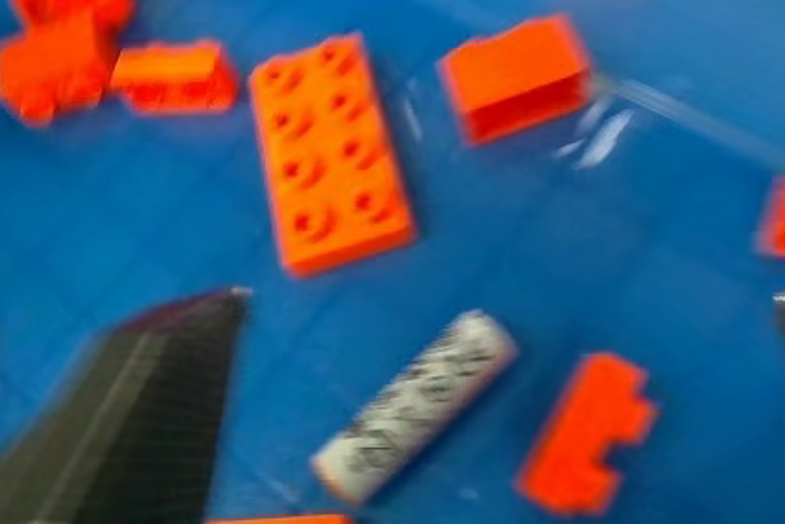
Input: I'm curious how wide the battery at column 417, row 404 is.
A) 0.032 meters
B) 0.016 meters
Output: B)
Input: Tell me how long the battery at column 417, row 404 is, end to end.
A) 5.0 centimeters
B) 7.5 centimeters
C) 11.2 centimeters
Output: A)
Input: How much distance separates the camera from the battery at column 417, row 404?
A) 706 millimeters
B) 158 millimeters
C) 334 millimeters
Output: B)
